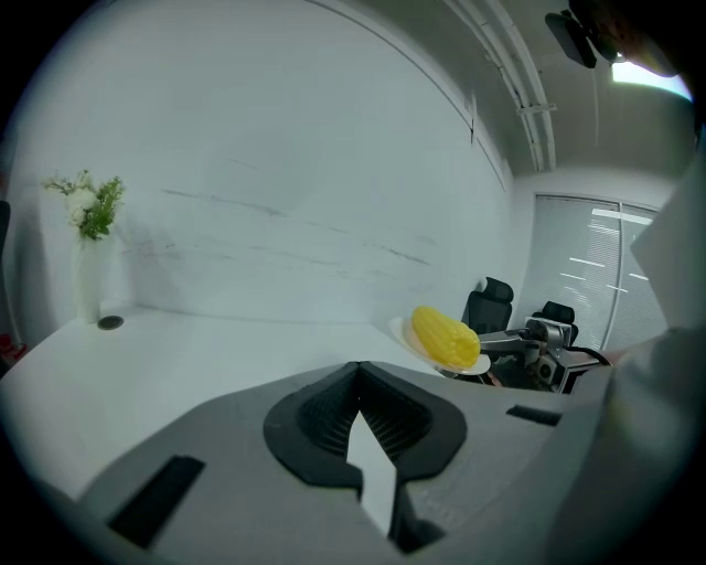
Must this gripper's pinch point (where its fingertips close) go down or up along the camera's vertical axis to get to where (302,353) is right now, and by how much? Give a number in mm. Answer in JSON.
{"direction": "down", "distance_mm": 125}

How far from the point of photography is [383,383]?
0.08 meters

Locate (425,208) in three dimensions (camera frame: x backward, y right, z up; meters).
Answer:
(-0.740, 0.346, 0.363)

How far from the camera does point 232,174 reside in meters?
0.34

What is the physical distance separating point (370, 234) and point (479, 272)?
1.25 meters

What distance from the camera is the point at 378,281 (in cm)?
67.9

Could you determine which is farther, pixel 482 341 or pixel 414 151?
pixel 414 151

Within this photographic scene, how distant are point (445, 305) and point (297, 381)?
115.9cm

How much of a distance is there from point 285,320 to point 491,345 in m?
0.52

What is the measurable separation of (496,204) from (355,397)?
2115mm

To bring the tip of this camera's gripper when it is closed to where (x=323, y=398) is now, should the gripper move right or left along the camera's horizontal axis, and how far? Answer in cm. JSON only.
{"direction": "left", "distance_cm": 2.3}

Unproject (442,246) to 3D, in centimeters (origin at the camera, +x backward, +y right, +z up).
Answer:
(-88.2, 50.9, 20.4)

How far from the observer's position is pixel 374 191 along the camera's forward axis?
1.894 ft

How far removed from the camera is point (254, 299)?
444 millimetres

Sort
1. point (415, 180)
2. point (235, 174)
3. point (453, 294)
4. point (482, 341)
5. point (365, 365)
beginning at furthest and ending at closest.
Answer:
1. point (453, 294)
2. point (415, 180)
3. point (235, 174)
4. point (482, 341)
5. point (365, 365)

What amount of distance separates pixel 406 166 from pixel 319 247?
0.54 meters

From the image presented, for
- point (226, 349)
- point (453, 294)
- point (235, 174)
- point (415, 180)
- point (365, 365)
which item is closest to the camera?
point (365, 365)

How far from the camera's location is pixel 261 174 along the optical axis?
380mm

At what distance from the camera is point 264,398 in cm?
6.0

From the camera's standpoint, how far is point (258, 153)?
0.36 m

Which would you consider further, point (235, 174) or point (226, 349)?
point (235, 174)

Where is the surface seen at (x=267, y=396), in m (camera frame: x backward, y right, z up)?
(-0.062, -0.040, -0.052)

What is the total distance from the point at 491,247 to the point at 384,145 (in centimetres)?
150.6

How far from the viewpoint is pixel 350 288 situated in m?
0.61

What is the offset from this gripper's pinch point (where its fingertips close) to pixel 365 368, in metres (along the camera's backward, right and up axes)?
(0.014, -0.001, 0.000)

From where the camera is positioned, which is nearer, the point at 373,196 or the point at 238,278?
the point at 238,278

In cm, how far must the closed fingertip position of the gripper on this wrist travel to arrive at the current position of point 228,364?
32.1
